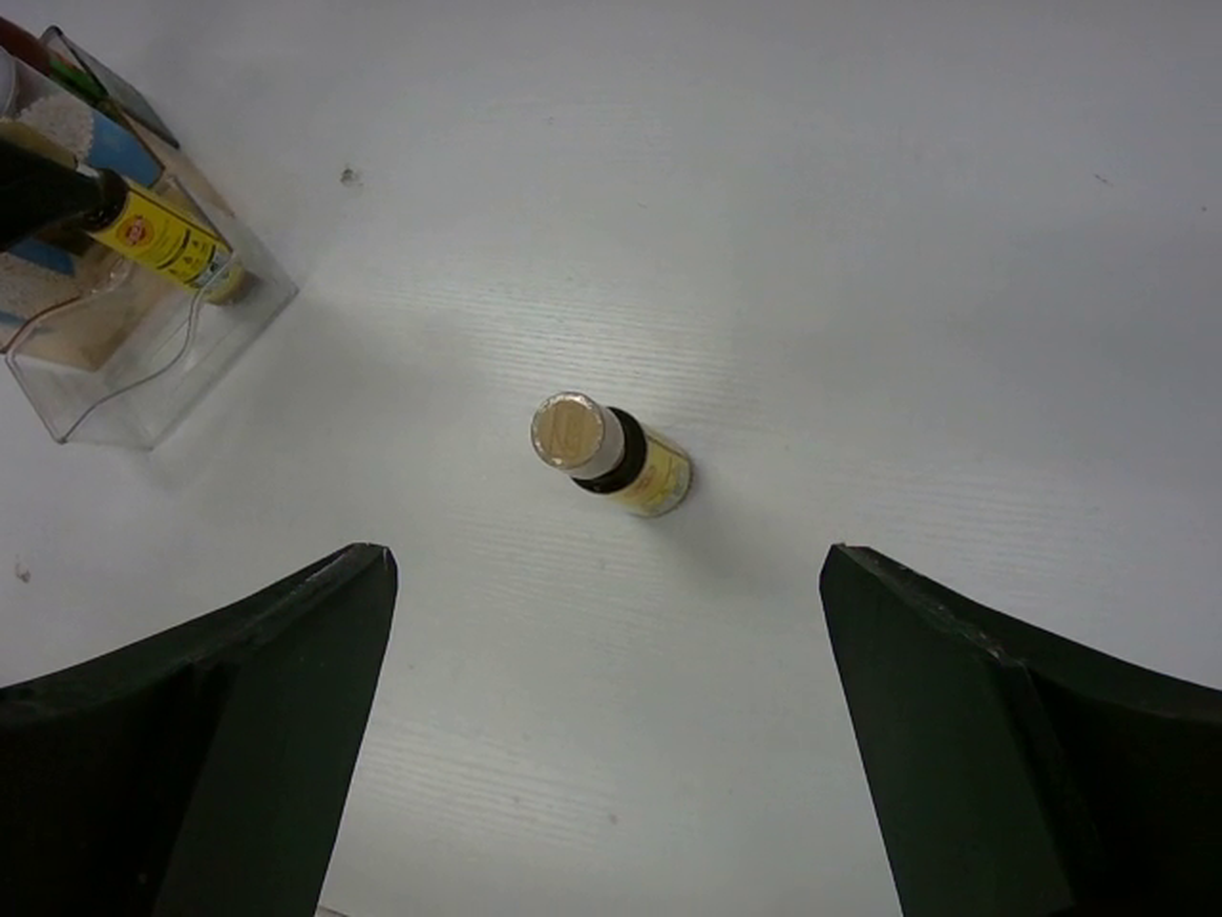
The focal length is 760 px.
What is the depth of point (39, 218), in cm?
35.3
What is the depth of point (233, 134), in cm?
52.0
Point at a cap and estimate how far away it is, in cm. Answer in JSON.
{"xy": [575, 430], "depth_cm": 26.3}
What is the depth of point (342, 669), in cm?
12.3
